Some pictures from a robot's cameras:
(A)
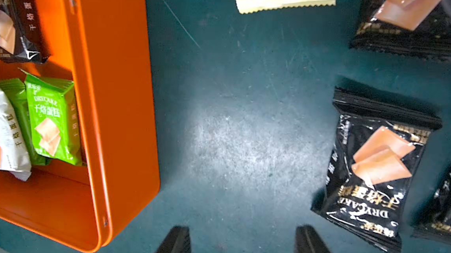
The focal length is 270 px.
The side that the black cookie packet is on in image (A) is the right.
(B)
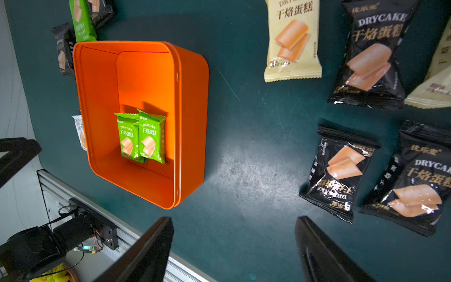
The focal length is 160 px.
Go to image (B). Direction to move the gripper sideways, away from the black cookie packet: left.
